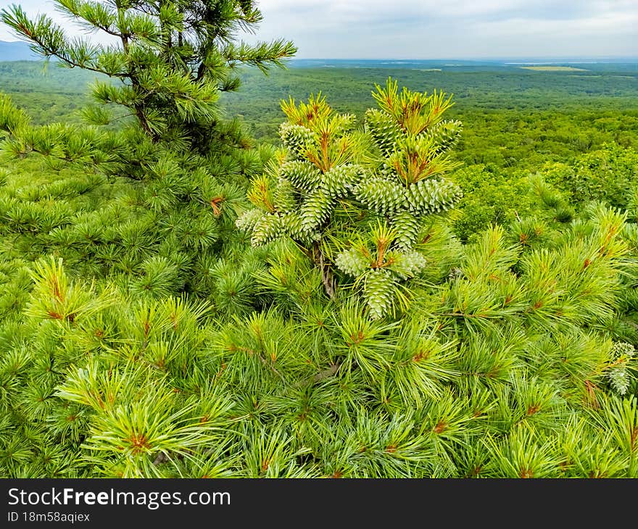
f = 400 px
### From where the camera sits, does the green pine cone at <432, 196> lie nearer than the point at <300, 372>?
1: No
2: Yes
2: Yes

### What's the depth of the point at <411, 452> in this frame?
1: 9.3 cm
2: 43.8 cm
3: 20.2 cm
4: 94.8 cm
4: 94.8 cm

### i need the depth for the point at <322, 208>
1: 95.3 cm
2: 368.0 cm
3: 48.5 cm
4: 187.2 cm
1: 95.3 cm

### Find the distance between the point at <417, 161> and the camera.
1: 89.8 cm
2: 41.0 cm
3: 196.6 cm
1: 89.8 cm

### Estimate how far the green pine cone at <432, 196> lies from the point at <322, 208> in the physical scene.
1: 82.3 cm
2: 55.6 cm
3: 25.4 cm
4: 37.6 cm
3: 25.4 cm

